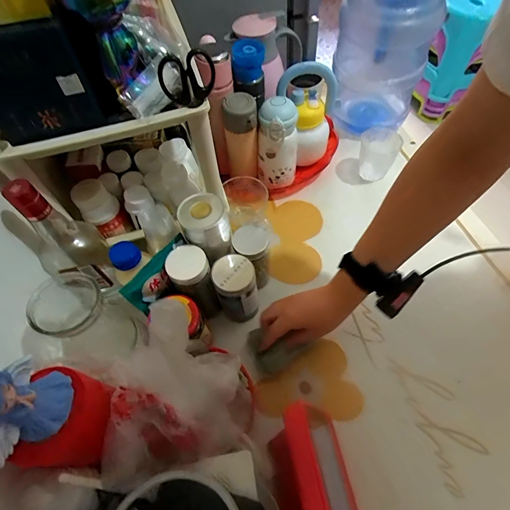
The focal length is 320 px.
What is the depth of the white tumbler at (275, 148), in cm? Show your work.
Edges: (278, 95), (276, 189)
True size ≈ 18.7 cm
Size in the image = √((278 - 276)² + (189 - 95)²) = 94 px
Depth = focal length · true size / size in the image = 320 · 18.7 / 94 = 63.7 cm
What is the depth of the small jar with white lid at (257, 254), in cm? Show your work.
Edges: (234, 231), (267, 283)
True size ≈ 10.6 cm
Size in the image = √((267 - 234)² + (283 - 231)²) = 62 px
Depth = focal length · true size / size in the image = 320 · 10.6 / 62 = 54.7 cm
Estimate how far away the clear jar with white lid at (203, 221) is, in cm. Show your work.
Edges: (204, 192), (204, 249)
True size ≈ 8.6 cm
Size in the image = 249 - 192 = 57 px
Depth = focal length · true size / size in the image = 320 · 8.6 / 57 = 48.3 cm
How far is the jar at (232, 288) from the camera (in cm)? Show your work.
Edges: (226, 255), (248, 320)
True size ≈ 11.2 cm
Size in the image = √((248 - 226)² + (320 - 255)²) = 69 px
Depth = focal length · true size / size in the image = 320 · 11.2 / 69 = 51.9 cm
